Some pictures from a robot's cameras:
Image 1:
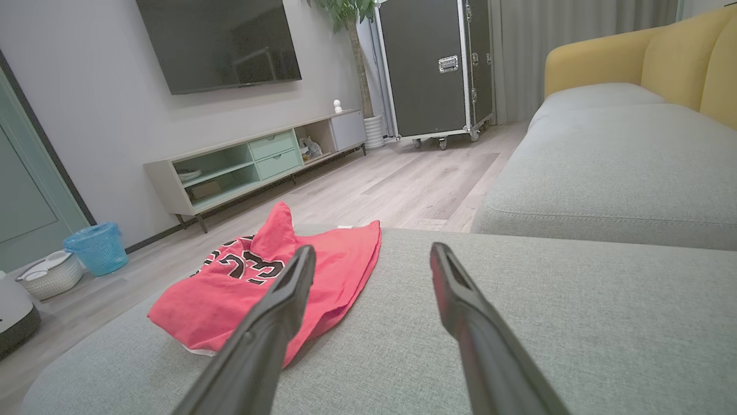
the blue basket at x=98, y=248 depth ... 1.50 m
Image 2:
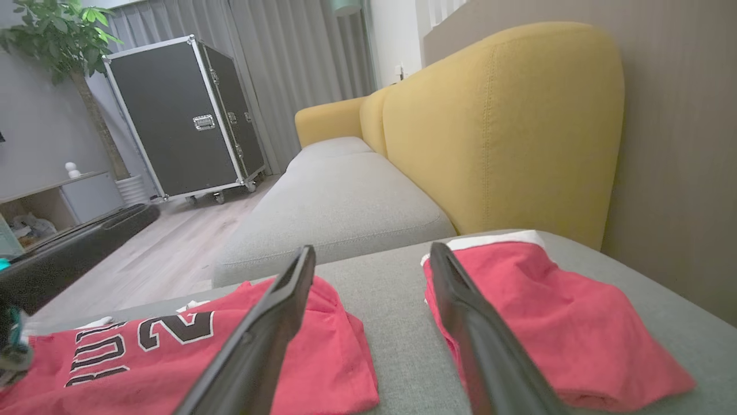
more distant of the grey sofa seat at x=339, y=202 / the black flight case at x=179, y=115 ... the black flight case
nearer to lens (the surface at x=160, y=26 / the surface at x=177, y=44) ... the surface at x=177, y=44
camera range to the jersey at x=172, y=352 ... 0.26 m
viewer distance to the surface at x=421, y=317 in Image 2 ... 0.28 m
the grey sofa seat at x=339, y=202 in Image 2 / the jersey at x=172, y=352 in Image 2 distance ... 0.53 m
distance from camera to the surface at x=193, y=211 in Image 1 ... 1.76 m
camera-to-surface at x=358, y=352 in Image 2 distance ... 0.23 m
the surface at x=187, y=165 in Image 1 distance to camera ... 1.99 m
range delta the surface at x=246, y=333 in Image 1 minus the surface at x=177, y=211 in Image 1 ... -1.79 m
